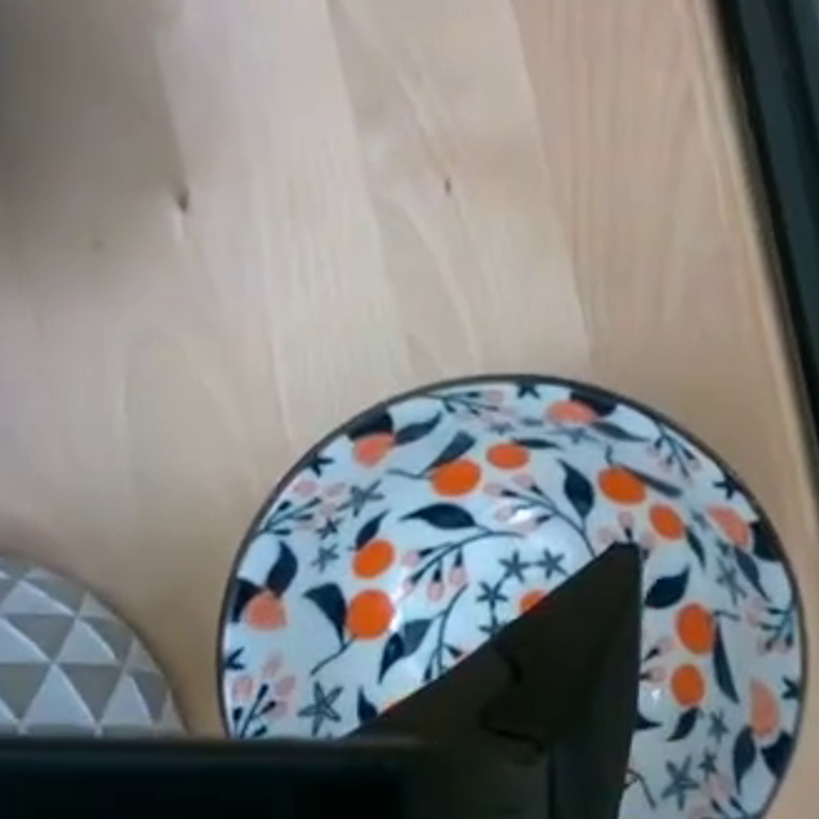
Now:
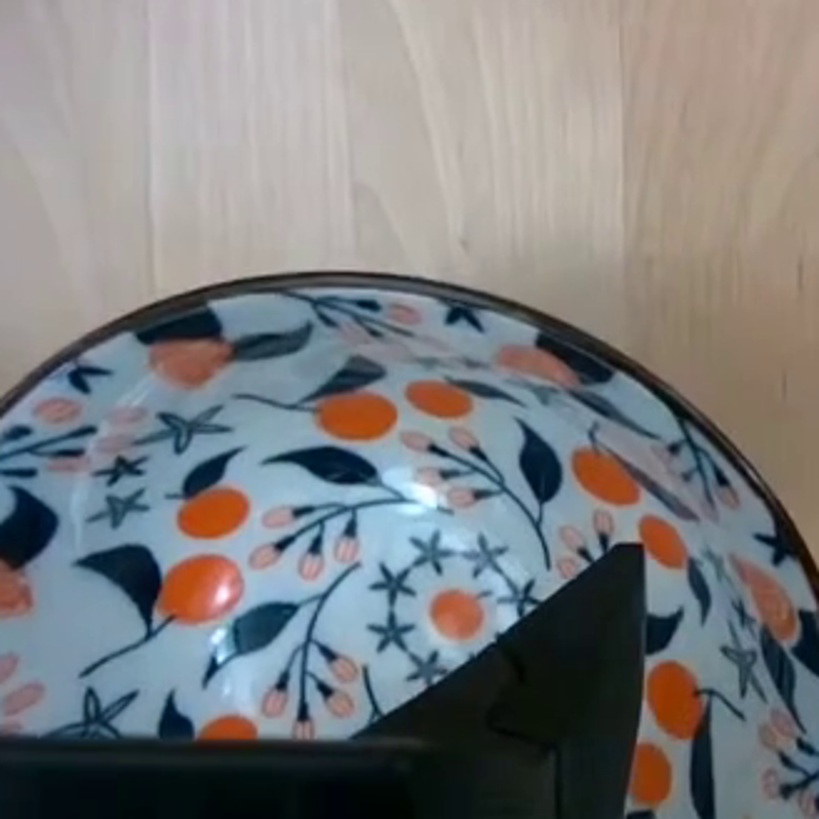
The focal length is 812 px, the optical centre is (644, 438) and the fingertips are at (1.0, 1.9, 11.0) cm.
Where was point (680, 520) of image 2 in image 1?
[672, 499]
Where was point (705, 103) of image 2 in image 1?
[621, 245]
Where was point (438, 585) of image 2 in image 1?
[522, 590]
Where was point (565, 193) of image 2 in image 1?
[544, 317]
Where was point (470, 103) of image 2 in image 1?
[472, 272]
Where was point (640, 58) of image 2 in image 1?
[575, 226]
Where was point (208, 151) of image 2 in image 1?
[310, 340]
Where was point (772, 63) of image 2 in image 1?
[659, 212]
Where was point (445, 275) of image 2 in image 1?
[504, 371]
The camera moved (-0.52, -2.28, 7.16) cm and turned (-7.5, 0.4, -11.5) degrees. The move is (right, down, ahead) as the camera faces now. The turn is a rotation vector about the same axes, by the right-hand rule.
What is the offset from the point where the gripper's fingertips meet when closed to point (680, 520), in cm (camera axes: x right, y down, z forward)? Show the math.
Match in image 1: (672, 499)
Lens distortion: small
Without the rotation = (672, 499) rotated by (7.5, -0.4, 11.5) degrees = (664, 397)
Shift in y = 397 - 520 = -123 px
Pixels from centre = 397 - 438 = -41 px
Depth = (focal length * move down - pixels from centre * move ahead) / shift = (812 * (-2.28) - (-41) * 7.16) / (-123) = (-1851.36 - (-293.56)) / (-123) = -1557.8 / (-123) = 12.7 cm
Right of the camera = (x - centre x) * depth / focal length = (680 - 644) * 12.7 / 812 = 0.6 cm
Down from the camera = (y - centre y) * depth / focal length = (520 - 438) * 12.7 / 812 = 1.3 cm
Offset = (right, down, depth) - fingertips = (0.6, 1.3, 12.7) - (1.0, 1.9, 11.0) = (-0.4, -0.6, 1.7) cm
If I closed now, would that point be between the fingertips? no
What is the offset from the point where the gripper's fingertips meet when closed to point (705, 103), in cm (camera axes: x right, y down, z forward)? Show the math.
Match in image 1: (621, 245)
Lens distortion: small
Without the rotation = (621, 245) rotated by (7.5, -0.4, 11.5) degrees = (666, 128)
Shift in x = 666 - 705 = -39 px
Pixels from centre = 666 - 644 = 22 px
Depth = (focal length * move right - pixels from centre * move ahead) / shift = (812 * (-0.52) - 22 * 7.16) / (-39) = (-422.24 - 157.52) / (-39) = -579.76 / (-39) = 14.9 cm
Right of the camera = (x - centre x) * depth / focal length = (705 - 644) * 14.9 / 812 = 1.1 cm
Down from the camera = (y - centre y) * depth / focal length = (103 - 438) * 14.9 / 812 = -6.1 cm
Offset = (right, down, depth) - fingertips = (1.1, -6.1, 14.9) - (1.0, 1.9, 11.0) = (0.1, -8.0, 3.9) cm
If I closed now, would that point be between the fingertips? no
